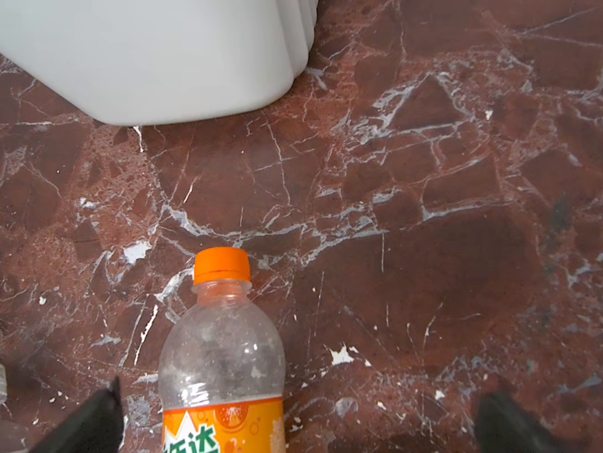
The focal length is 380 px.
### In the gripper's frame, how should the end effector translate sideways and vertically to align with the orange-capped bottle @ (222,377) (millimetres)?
Move 30 millimetres to the left and 54 millimetres down.

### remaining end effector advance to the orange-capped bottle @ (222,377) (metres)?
0.052 metres in the pointing direction.

